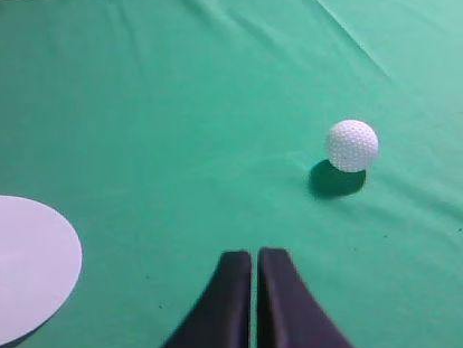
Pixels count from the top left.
Q1. Tapping the dimpled white ball on its left edge sends it which way, toward the centre or away from the centre of the image?
a. away from the centre
b. toward the centre
A1. a

Q2. Turn this picture through a half turn: is the dimpled white ball then on the right or left of it?
a. right
b. left
A2. b

